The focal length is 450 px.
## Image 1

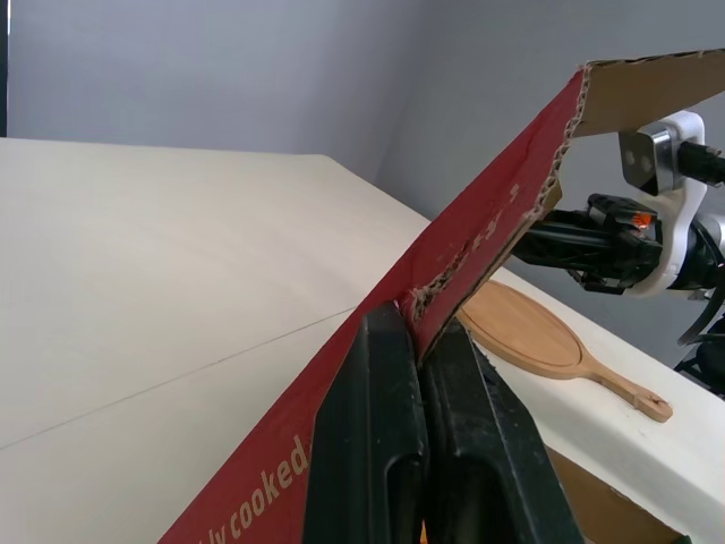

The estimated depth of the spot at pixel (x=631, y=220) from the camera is 27.1cm.
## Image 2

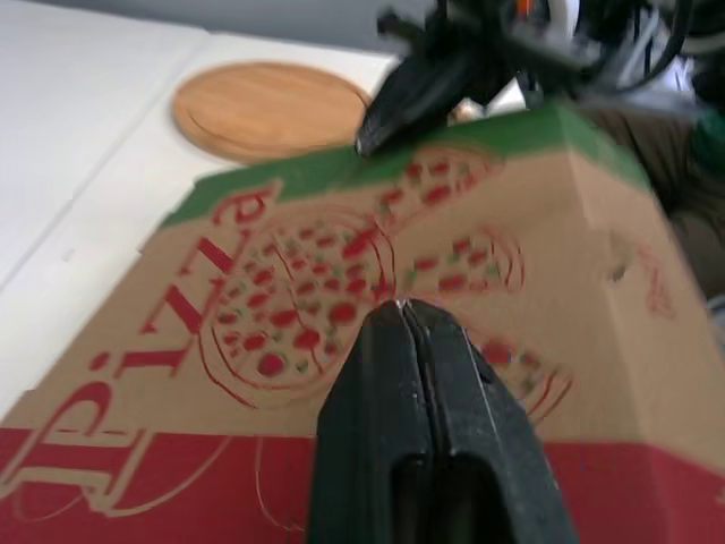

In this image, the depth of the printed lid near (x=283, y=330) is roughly 15.3cm.
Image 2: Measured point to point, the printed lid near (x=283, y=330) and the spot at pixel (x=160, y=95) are 38.4cm apart.
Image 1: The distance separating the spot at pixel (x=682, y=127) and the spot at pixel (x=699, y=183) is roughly 3.4cm.
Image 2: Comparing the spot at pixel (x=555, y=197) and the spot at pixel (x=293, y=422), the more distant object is the spot at pixel (x=555, y=197).
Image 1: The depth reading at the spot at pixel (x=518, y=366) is 47.6cm.
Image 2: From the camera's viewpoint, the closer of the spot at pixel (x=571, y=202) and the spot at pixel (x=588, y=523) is the spot at pixel (x=588, y=523).
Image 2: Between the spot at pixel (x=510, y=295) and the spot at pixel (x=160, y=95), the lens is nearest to the spot at pixel (x=510, y=295).
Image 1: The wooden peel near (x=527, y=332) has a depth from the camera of 53.0cm.
